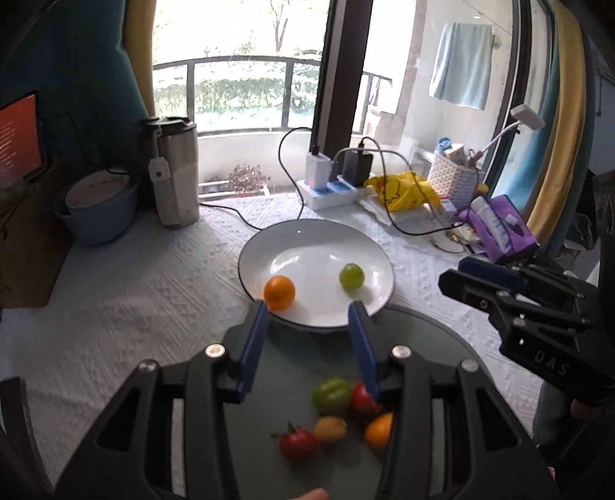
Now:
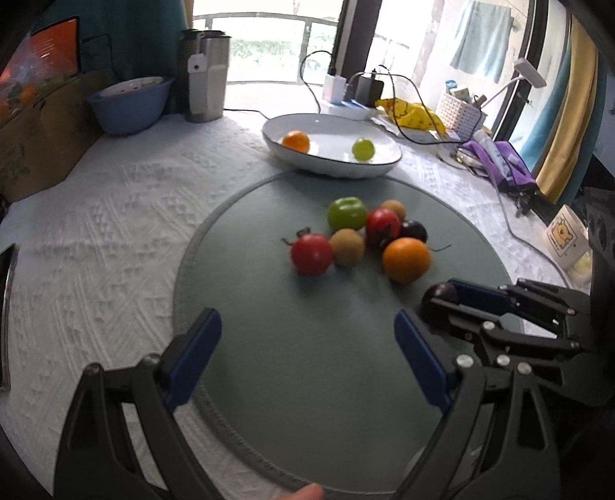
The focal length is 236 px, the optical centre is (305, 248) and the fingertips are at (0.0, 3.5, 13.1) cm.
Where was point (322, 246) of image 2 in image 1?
[307, 443]
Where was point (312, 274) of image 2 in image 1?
[301, 461]
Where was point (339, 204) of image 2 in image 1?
[323, 391]
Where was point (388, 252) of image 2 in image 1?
[370, 433]
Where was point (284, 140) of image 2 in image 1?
[265, 295]
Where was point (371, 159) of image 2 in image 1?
[360, 292]
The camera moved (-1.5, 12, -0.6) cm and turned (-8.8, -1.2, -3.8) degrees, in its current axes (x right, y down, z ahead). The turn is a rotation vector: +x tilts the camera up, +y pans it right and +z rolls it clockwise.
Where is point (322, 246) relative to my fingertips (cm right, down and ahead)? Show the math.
In image 1: (307, 443)
Lens distortion: too large to triangulate
Depth by eye ≈ 14.9 cm
Right of the camera = (x - centre x) × depth / focal length = (322 - 305) × 14.9 / 236 = 1.1 cm
Down from the camera = (y - centre y) × depth / focal length = (246 - 248) × 14.9 / 236 = -0.1 cm
From the fingertips = (right, down, depth) - fingertips = (1.1, -0.1, 14.9) - (0.0, 3.5, 13.1) = (1.1, -3.6, 1.8) cm
Between the fingers? no
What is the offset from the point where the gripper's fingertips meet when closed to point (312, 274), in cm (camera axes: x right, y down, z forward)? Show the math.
In image 1: (301, 461)
Lens distortion: too large to triangulate
Depth by eye ≈ 15.2 cm
Right of the camera = (x - centre x) × depth / focal length = (312 - 305) × 15.2 / 236 = 0.5 cm
Down from the camera = (y - centre y) × depth / focal length = (274 - 248) × 15.2 / 236 = 1.7 cm
From the fingertips = (right, down, depth) - fingertips = (0.5, 1.7, 15.2) - (0.0, 3.5, 13.1) = (0.5, -1.8, 2.1) cm
Between the fingers? no
